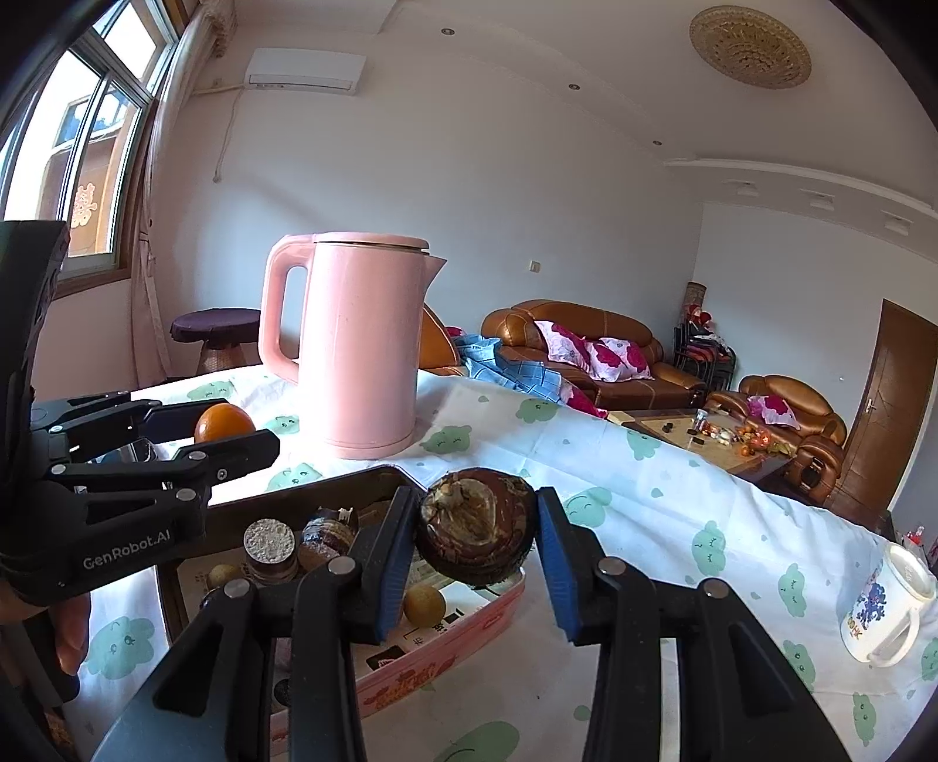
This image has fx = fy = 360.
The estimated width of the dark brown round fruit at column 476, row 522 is 3.5 cm.
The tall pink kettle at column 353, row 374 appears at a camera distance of 33.7 cm.
